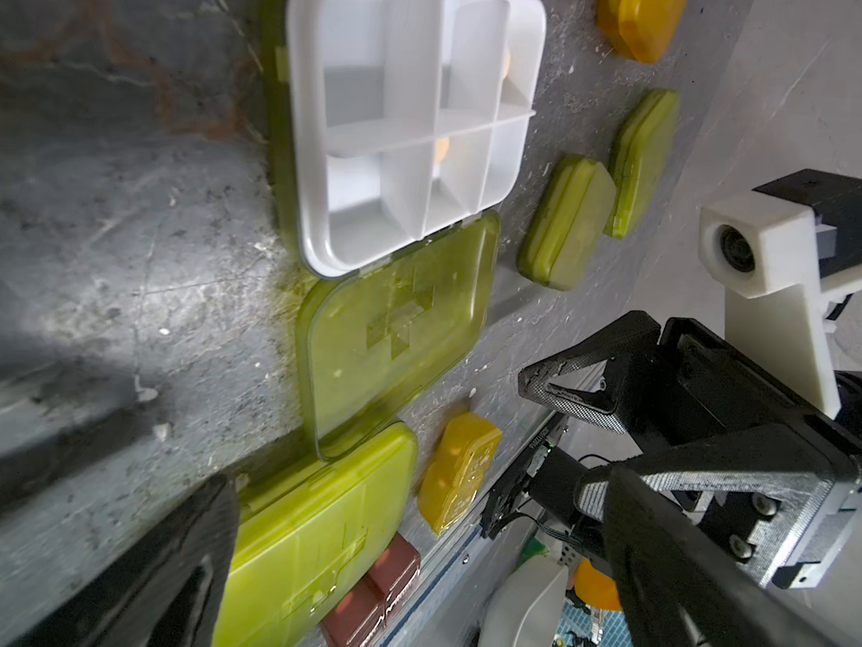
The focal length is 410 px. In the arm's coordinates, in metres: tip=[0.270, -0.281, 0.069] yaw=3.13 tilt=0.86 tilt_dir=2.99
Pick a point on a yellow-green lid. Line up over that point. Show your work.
Yellow-green lid: at (572, 217)
Where the gripper would land: (295, 387)
Offset right in the picture ≈ 0.161 m
Offset up in the picture ≈ -0.001 m
Picture right, in the arm's axes = (cos(yaw), sin(yaw)) = (cos(3.13), sin(3.13)) = (-1.000, 0.012)
Picture up, in the arm's axes = (-sin(yaw), cos(yaw)) = (-0.012, -1.000)
Move = offset right × picture right + offset up × picture up = 0.161 × (-1.000, 0.012) + (-0.001) × (-0.012, -1.000) = (-0.161, 0.003) m
New position = tip + move = (0.270, -0.281) + (-0.161, 0.003) = (0.109, -0.278) m
Distance to move = √((-0.161)² + 0.003²) = 0.161 m
Lined up before moving (within 0.02 m)? 0.161 ≥ 0.02, so no
